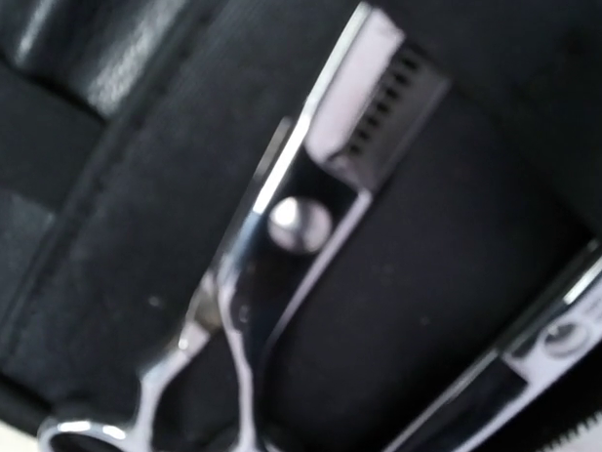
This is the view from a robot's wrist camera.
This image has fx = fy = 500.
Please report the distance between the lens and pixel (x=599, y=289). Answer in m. 0.061 metres
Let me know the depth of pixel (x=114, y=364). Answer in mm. 85 millimetres
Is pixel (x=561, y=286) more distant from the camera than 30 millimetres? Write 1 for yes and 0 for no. 1
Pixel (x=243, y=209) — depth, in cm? 6.4 centimetres
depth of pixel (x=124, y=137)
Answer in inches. 2.4 inches
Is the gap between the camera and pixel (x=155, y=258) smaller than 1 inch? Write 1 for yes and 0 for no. 0
